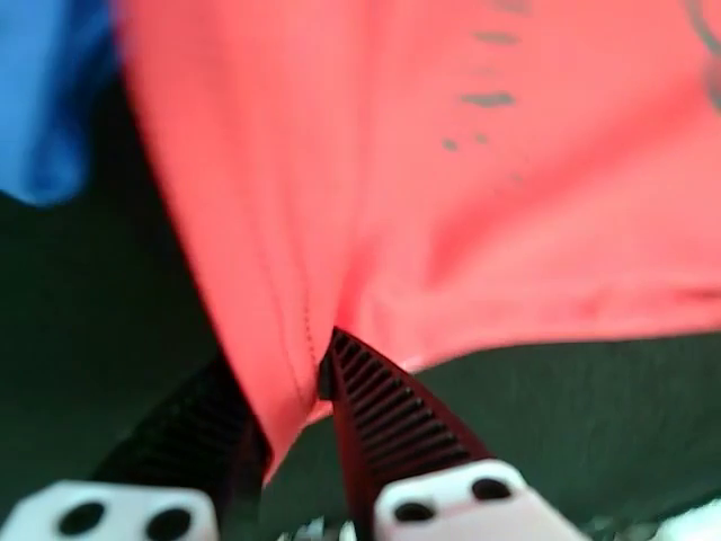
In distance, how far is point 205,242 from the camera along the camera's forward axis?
12.2 centimetres

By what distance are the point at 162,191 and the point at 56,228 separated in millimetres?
29

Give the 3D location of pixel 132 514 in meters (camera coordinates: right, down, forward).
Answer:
(-0.029, 0.033, 0.069)

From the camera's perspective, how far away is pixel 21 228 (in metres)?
0.12

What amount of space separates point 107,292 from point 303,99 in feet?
0.24

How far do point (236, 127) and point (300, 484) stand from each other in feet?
0.50

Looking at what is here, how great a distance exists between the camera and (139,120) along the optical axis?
0.11 metres

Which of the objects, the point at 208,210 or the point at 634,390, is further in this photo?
the point at 634,390

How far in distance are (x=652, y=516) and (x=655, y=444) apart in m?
0.07

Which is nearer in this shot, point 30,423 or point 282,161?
point 282,161

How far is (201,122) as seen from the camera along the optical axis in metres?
0.11

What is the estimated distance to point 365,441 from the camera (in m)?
0.09

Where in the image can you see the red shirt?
(451, 224)

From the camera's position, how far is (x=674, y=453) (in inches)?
8.69

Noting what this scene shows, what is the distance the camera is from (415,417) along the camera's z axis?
94mm

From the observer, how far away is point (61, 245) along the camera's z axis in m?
0.13

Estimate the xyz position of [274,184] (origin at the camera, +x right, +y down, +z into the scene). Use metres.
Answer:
(-0.017, -0.019, 0.120)
